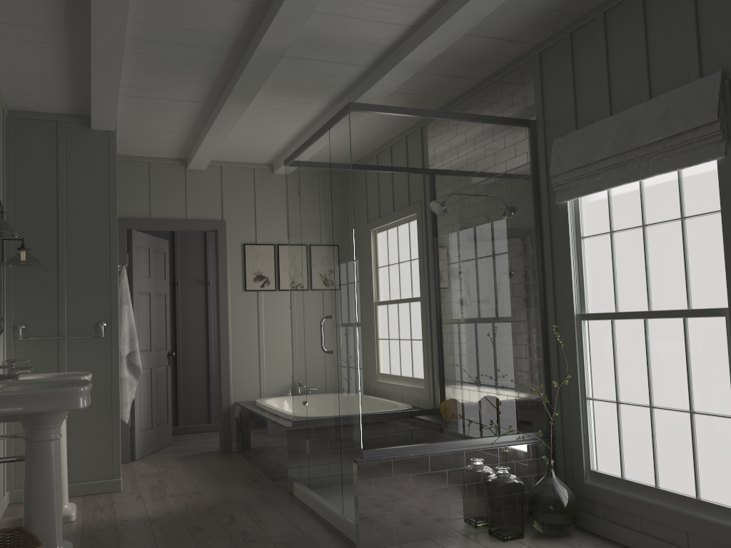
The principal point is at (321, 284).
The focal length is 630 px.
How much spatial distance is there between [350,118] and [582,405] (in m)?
2.02

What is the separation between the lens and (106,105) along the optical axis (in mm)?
4239

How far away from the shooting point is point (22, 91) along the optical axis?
13.8ft

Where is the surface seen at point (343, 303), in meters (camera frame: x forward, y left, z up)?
(3.53, -0.12, -0.11)

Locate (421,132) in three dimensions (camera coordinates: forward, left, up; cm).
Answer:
(357, -57, 86)

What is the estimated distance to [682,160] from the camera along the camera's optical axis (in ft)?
9.24

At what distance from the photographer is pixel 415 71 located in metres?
3.85

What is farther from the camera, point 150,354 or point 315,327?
point 150,354

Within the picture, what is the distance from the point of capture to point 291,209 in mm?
4417

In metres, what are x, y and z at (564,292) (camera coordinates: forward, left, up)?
(3.56, -1.37, -0.05)

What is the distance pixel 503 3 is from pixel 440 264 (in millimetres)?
1394

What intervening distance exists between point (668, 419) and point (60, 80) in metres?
3.98

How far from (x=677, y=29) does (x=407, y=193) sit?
1.47m

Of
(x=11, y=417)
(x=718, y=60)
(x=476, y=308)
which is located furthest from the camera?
(x=476, y=308)

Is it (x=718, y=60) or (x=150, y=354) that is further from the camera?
(x=150, y=354)

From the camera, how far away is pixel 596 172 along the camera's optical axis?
10.8 ft

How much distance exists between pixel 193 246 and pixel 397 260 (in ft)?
14.0

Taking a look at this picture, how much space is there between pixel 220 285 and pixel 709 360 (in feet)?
13.8

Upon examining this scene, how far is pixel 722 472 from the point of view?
2706mm

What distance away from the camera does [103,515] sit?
4.01 m

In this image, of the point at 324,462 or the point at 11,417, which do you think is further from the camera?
the point at 324,462

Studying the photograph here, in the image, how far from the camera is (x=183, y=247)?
7.22 metres

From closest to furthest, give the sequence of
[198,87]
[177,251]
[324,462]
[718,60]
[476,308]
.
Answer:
[718,60] → [476,308] → [324,462] → [198,87] → [177,251]
